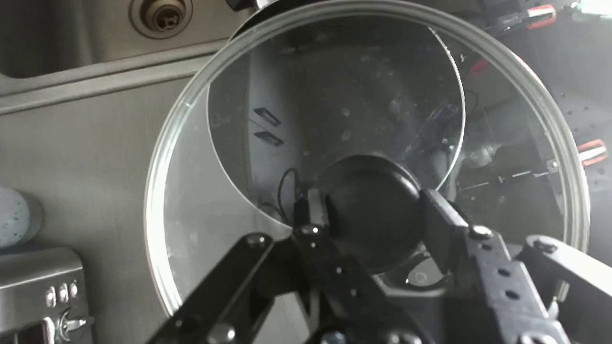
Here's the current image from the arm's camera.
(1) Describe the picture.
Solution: A black robot gripper is at a round glass lid with a metal rim and a black knob, above a metal counter beside a sink.
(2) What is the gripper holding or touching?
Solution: A glass lid's black knob
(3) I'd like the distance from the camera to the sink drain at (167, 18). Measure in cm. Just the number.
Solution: 68
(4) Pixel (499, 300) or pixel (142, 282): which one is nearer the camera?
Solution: pixel (499, 300)
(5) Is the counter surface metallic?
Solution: Yes, the counter looks like brushed metal.
